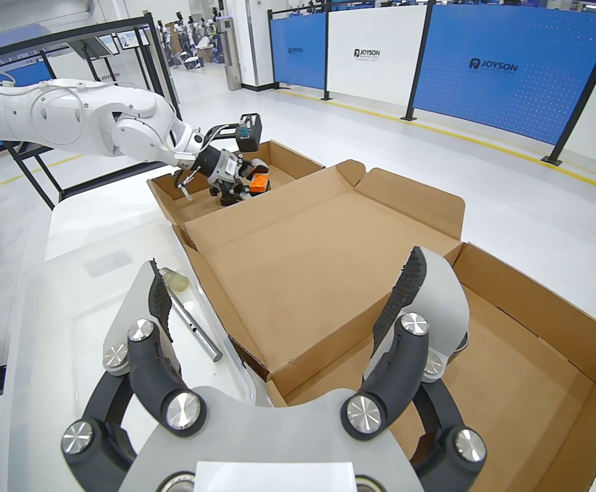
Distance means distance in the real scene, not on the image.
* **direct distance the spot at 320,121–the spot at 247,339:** 3.23 meters
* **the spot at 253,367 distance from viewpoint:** 0.22 meters
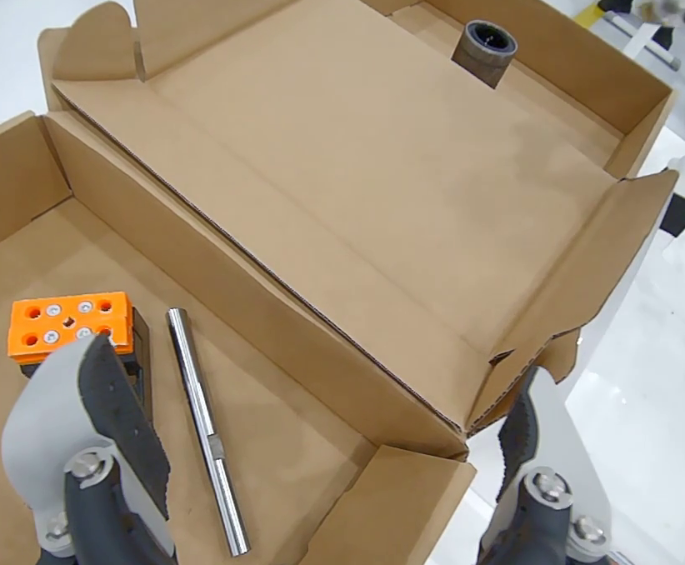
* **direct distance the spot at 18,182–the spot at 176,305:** 0.12 meters
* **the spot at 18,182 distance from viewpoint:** 0.24 meters
